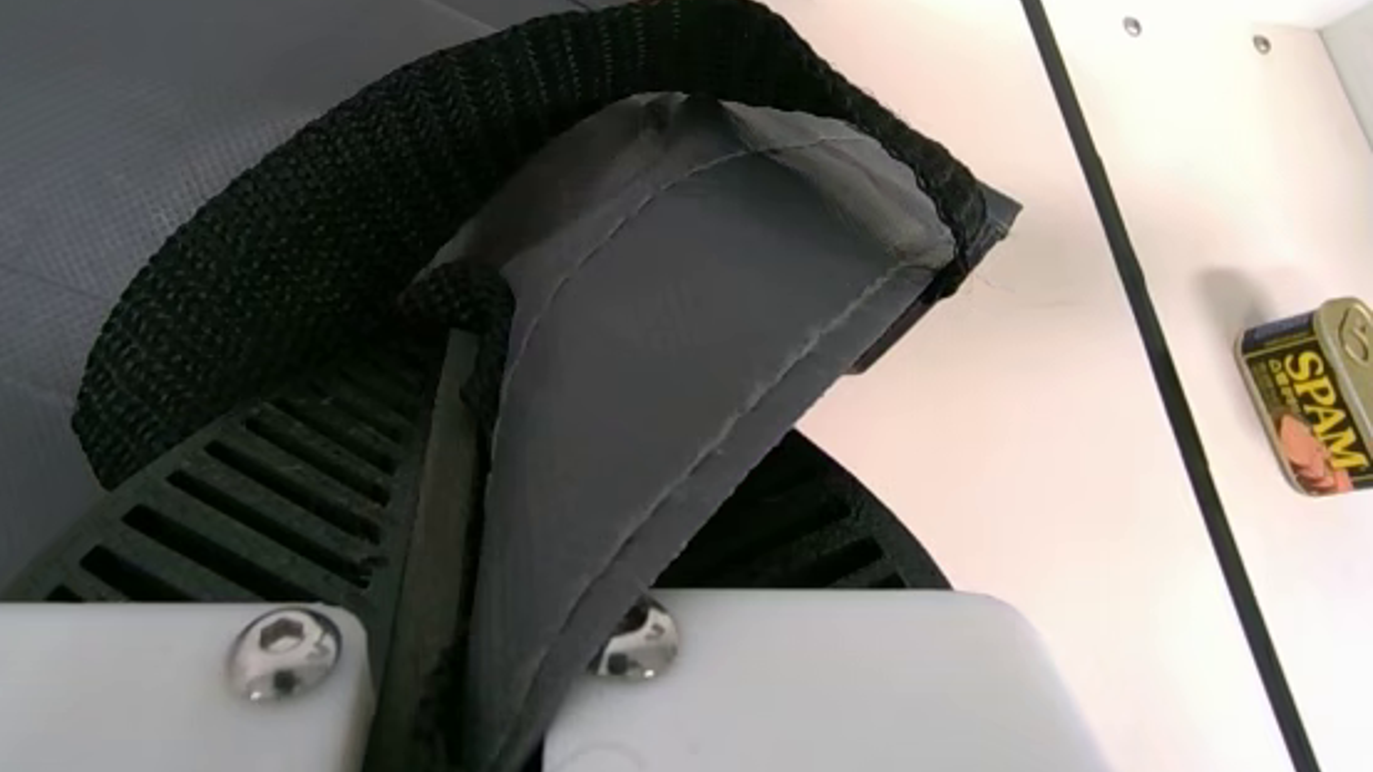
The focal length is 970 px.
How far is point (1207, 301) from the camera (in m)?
0.526
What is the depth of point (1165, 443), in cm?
47.4
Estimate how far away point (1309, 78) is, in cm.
65.4
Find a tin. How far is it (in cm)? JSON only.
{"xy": [1304, 403], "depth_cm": 49.2}
